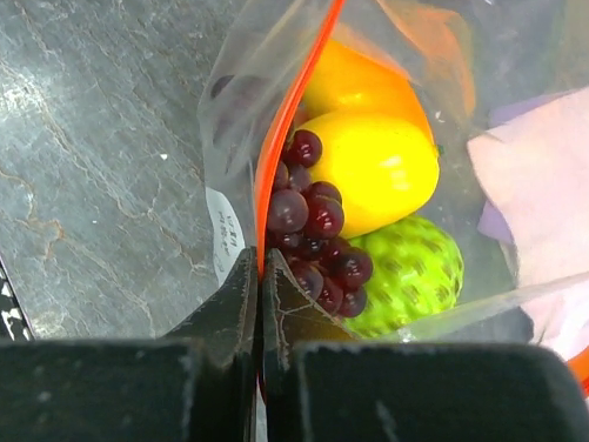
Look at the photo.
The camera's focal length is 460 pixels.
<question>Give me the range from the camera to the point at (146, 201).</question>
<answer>Approx. 0.321 m.</answer>
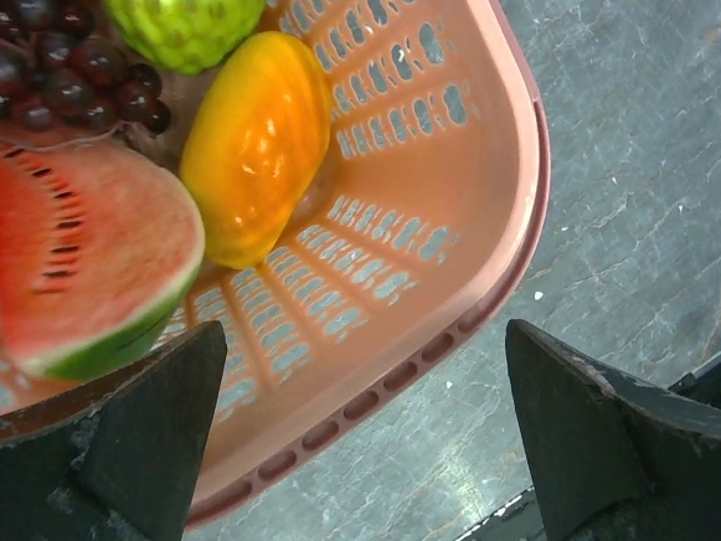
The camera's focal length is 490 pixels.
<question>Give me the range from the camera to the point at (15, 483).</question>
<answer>Approx. 0.061 m.</answer>
